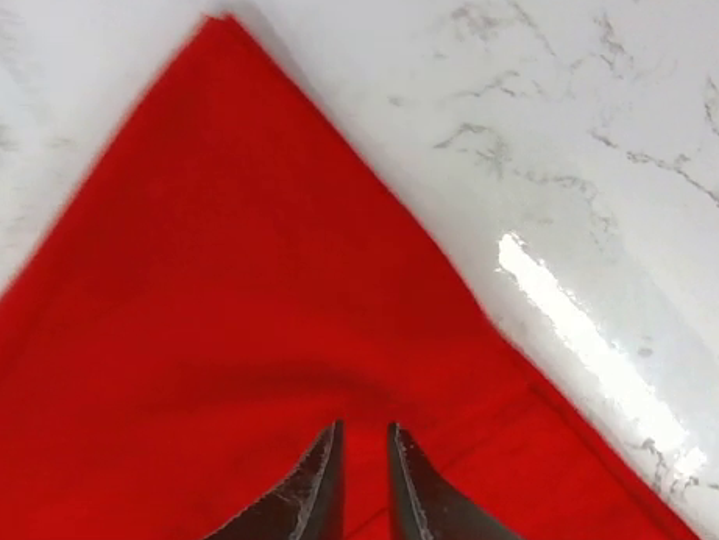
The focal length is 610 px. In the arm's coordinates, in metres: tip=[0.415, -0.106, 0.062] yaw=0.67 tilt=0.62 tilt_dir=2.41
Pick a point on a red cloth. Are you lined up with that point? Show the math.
Red cloth: at (234, 292)
Spot straight below the gripper: (381, 389)
Gap right in the image ≈ -0.044 m
Gap up in the image ≈ 0.030 m
Image right, in the arm's axes = (cos(yaw), sin(yaw)) = (cos(0.67), sin(0.67)) = (0.784, 0.621)
Image up, in the arm's axes = (-sin(yaw), cos(yaw)) = (-0.621, 0.784)
Move = gap right × image right + gap up × image up = -0.044 × (0.784, 0.621) + 0.030 × (-0.621, 0.784) = (-0.053, -0.004) m
Target = tip + move = (0.415, -0.106) + (-0.053, -0.004) = (0.362, -0.110) m
Length of the move = √((-0.053)² + (-0.004)²) = 0.053 m
Lined up (within 0.02 m)? 0.053 ≥ 0.02, so no
